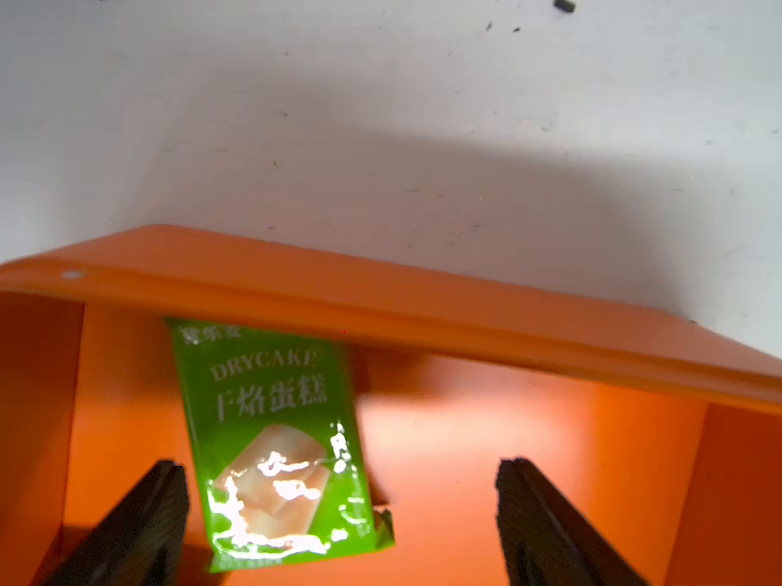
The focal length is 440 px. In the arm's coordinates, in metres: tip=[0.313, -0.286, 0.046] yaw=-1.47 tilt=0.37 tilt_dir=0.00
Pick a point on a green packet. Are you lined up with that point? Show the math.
Green packet: at (267, 385)
Where the gripper would land: (342, 427)
Offset right in the picture ≈ -0.019 m
Offset up in the picture ≈ 0.012 m
Picture right, in the arm's axes = (cos(yaw), sin(yaw)) = (cos(-1.47), sin(-1.47)) = (0.101, -0.995)
Picture up, in the arm's axes = (-sin(yaw), cos(yaw)) = (0.995, 0.101)
Move = offset right × picture right + offset up × picture up = -0.019 × (0.101, -0.995) + 0.012 × (0.995, 0.101) = (0.010, 0.020) m
Target = tip + move = (0.313, -0.286) + (0.010, 0.020) = (0.323, -0.266) m
Length of the move = √(0.010² + 0.020²) = 0.022 m
Lined up (within 0.02 m)? 0.022 ≥ 0.02, so no
